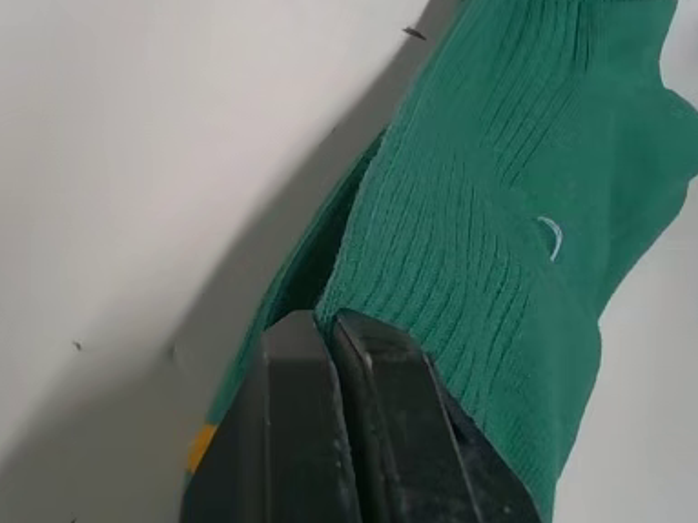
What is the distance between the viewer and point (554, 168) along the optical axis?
0.178 m

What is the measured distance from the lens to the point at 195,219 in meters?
0.145

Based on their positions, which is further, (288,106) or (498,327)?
(288,106)

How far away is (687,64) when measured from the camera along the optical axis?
0.278 m

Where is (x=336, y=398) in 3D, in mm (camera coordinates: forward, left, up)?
(70, 1, -13)

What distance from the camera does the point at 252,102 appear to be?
165 millimetres

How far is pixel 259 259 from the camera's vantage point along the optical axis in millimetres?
147

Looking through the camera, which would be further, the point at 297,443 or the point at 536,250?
the point at 536,250

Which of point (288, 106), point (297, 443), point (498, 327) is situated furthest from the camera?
point (288, 106)

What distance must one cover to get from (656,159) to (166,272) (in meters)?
0.135

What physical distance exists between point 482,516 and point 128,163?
0.349 feet

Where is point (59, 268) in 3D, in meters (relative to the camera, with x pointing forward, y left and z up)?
(0.127, 0.053, -0.001)

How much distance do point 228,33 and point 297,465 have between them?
133mm

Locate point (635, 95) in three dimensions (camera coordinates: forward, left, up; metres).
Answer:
(0.206, -0.077, 0.045)

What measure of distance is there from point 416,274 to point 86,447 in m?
0.063

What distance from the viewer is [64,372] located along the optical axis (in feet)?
0.392

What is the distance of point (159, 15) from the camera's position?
6.35 inches

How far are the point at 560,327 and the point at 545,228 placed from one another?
3.1 centimetres

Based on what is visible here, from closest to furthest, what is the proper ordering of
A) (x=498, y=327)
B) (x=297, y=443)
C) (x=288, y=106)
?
(x=297, y=443), (x=498, y=327), (x=288, y=106)

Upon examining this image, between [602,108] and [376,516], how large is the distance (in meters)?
0.162

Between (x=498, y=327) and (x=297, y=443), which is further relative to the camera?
(x=498, y=327)

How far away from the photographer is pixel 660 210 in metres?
0.199

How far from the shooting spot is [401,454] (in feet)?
0.213
